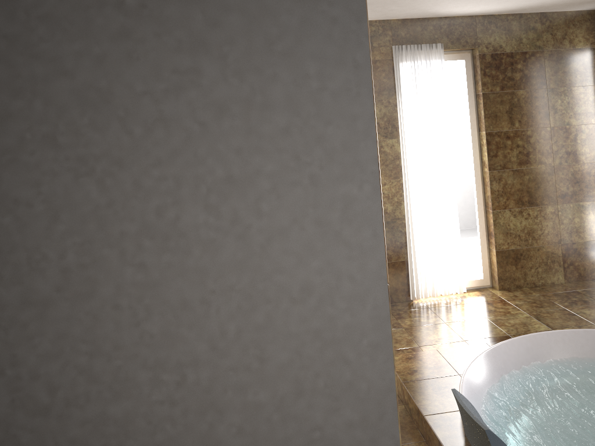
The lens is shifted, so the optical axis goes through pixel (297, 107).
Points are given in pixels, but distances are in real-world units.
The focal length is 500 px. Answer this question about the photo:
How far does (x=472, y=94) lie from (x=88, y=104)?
4560 mm

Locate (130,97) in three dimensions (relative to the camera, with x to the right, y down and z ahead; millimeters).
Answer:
(-166, -10, 500)

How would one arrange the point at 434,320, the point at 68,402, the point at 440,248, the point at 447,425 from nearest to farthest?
the point at 68,402 < the point at 447,425 < the point at 434,320 < the point at 440,248

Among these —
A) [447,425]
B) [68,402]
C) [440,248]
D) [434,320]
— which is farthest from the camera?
[440,248]

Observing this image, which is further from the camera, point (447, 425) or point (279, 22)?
point (447, 425)

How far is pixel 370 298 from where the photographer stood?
0.52m

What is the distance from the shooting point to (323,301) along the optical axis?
512mm

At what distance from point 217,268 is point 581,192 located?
196 inches

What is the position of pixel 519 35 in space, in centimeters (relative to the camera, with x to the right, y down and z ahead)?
(205, -67, 464)

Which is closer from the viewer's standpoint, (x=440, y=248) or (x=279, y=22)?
(x=279, y=22)

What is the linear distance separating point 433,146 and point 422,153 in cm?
11

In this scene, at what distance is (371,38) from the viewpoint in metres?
4.48

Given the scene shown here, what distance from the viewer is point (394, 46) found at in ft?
14.6

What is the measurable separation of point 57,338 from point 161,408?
122 millimetres

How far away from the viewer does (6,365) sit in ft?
1.56

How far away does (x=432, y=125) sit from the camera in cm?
450

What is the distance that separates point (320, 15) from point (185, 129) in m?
0.18

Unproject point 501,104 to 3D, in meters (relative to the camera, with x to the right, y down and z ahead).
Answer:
(1.87, -0.03, 4.59)

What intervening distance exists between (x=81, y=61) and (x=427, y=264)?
172 inches

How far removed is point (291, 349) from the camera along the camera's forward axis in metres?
0.51

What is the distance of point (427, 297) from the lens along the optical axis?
14.3 feet

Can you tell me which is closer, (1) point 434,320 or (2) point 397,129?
(1) point 434,320

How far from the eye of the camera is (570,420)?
243 centimetres
